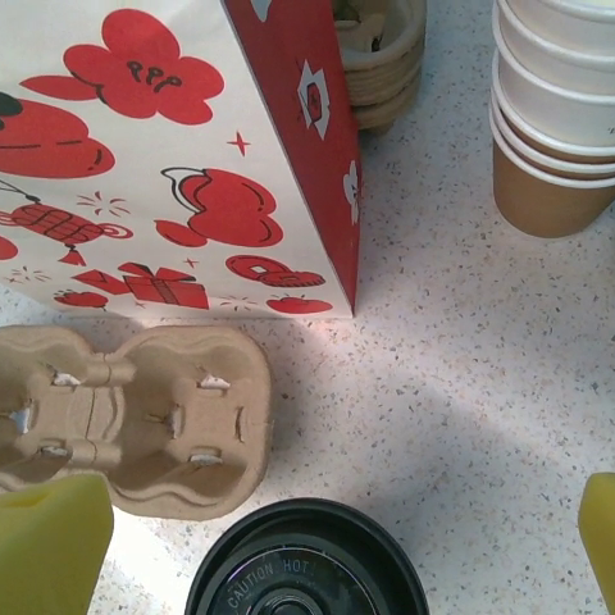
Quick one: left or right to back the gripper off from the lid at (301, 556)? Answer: Right
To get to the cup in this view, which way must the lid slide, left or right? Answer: Right
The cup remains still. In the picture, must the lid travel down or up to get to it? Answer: Up
